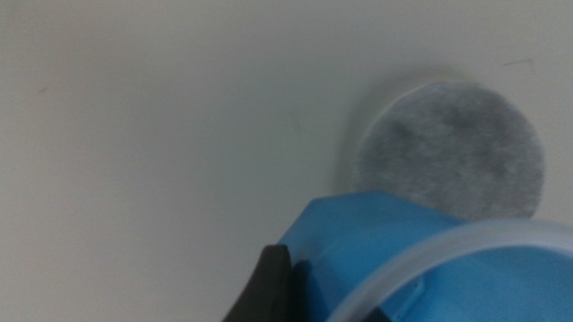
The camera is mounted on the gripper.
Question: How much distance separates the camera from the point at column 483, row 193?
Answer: 22.9cm

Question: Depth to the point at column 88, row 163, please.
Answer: 20.9cm

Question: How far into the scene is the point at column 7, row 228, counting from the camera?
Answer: 20.4cm

